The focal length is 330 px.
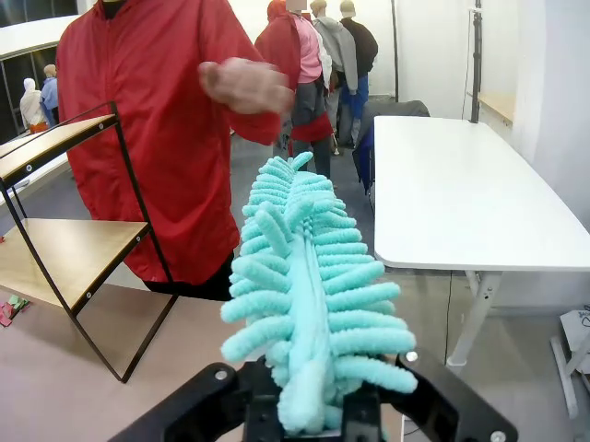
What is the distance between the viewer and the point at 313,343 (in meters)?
0.09

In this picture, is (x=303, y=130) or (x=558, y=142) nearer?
(x=558, y=142)

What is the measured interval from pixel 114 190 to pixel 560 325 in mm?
2079

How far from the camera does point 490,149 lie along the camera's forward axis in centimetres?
109.9

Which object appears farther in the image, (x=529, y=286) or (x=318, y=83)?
(x=318, y=83)

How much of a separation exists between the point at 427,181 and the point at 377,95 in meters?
3.50

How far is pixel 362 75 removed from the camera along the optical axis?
3.04 m

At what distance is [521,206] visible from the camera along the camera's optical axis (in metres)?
0.74

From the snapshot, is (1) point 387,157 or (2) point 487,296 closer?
(2) point 487,296

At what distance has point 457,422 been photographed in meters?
0.07

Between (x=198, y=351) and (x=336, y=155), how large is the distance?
3.19 m

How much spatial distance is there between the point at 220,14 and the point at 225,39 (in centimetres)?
6.0

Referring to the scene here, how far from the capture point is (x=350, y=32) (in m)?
2.81

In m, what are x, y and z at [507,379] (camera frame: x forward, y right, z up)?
(1.188, 0.966, -0.679)

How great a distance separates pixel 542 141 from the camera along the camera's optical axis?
3.478ft

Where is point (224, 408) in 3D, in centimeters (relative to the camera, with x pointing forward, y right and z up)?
(9.3, -2.2, -5.6)

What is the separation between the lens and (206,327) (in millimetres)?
517
